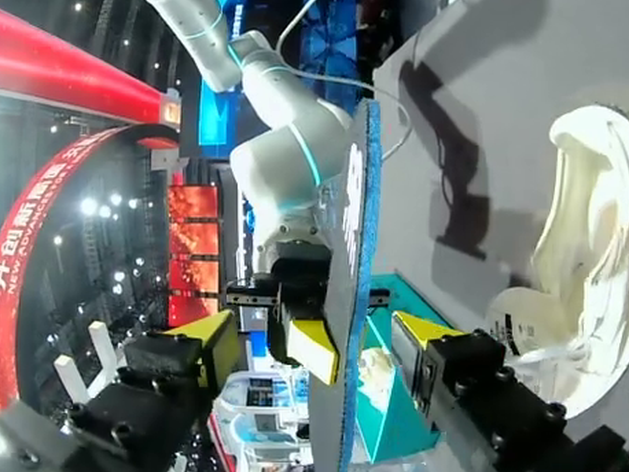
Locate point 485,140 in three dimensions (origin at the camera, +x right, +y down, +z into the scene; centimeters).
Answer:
(25.9, -14.0, 36.8)

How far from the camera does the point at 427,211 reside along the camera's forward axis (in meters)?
0.574

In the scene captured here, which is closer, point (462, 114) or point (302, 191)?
point (302, 191)

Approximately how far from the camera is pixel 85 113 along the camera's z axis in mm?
3822

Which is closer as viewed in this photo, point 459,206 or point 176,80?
point 459,206

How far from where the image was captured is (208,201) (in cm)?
643.0

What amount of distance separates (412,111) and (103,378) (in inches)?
232.97

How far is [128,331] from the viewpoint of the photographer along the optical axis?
18.077 ft

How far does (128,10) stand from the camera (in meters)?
3.915

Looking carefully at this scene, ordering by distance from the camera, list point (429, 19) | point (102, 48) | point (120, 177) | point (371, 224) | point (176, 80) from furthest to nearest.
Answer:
point (176, 80)
point (120, 177)
point (102, 48)
point (429, 19)
point (371, 224)

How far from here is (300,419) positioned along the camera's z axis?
14.716 ft

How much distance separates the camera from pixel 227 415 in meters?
4.984

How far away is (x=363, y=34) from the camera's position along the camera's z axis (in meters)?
2.668

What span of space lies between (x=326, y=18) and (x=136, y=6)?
18.083 feet

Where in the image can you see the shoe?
(591, 254)

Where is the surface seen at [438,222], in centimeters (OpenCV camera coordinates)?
(24.1, -2.2, 53.1)

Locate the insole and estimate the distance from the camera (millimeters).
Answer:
(357, 295), 112 millimeters

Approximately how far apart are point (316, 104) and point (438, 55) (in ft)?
1.012

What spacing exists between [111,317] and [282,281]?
22.166 feet
